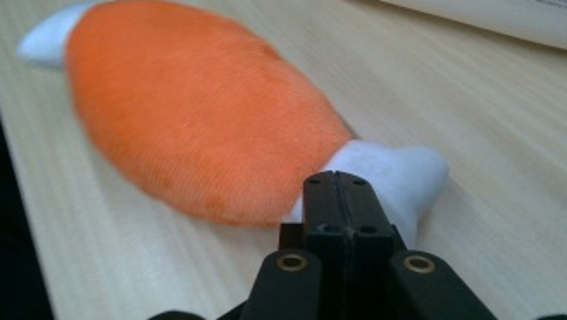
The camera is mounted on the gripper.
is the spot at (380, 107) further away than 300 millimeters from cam No.
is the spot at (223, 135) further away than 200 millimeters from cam No.
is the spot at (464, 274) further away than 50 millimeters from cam Yes.
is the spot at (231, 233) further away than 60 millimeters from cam Yes.
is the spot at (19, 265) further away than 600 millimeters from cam No.
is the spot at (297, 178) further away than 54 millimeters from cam Yes.
